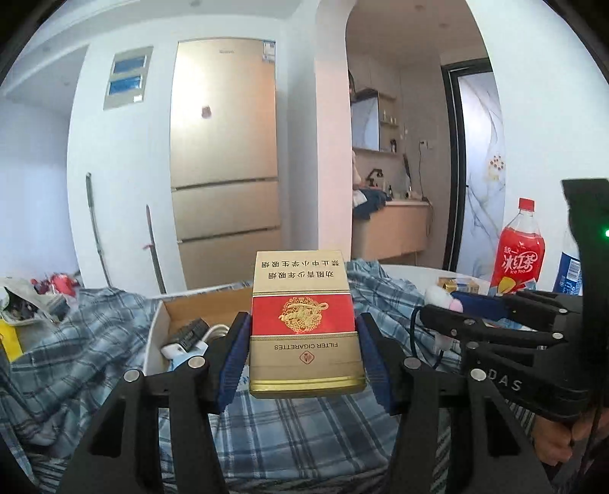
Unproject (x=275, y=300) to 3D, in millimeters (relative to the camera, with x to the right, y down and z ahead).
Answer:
(-16, 24, 124)

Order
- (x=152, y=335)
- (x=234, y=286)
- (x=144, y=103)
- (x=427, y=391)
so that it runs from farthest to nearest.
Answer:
(x=144, y=103)
(x=234, y=286)
(x=152, y=335)
(x=427, y=391)

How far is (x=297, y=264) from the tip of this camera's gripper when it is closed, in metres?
0.032

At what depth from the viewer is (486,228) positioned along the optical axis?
1.464 metres

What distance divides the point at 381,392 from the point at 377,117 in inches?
87.99

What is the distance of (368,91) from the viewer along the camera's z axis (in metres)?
1.669

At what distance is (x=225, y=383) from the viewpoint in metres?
0.072

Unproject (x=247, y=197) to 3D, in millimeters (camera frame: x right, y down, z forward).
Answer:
(-269, -279, 1068)

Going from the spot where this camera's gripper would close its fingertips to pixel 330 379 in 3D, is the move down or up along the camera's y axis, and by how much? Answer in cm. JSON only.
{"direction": "down", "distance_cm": 2.2}

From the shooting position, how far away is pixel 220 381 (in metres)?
0.069

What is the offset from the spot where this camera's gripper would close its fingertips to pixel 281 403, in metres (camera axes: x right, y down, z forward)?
(-0.024, 0.118, 0.076)

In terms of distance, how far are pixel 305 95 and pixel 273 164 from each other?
1.992 feet

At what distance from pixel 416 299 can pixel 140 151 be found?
1.676 meters

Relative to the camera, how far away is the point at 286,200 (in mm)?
1711

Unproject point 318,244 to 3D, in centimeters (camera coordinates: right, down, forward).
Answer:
(8.3, -7.2, 140.9)

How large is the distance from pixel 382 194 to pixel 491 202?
0.972 m

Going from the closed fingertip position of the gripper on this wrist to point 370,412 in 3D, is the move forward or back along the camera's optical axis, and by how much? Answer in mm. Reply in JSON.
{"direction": "forward", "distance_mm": 58}

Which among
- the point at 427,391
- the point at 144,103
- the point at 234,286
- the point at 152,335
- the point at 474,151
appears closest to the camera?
the point at 427,391

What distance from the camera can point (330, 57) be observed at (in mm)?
1064

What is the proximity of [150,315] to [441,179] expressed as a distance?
7.118 ft

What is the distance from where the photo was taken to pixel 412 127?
1.845 m

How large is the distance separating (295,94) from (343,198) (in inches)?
32.54

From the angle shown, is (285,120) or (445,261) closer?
(285,120)

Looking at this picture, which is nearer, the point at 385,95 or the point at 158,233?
the point at 158,233

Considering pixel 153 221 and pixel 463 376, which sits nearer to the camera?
pixel 463 376

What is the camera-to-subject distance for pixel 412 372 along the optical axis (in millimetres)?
68

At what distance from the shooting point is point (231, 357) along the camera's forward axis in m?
0.084
